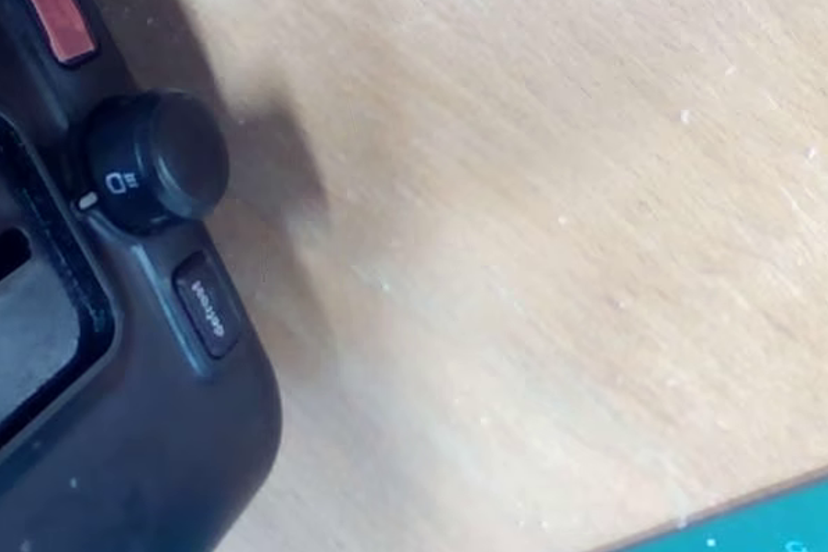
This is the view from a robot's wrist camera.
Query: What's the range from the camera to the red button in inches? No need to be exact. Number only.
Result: 10
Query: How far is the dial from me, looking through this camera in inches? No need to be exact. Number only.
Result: 10
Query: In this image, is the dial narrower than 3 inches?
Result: Yep.
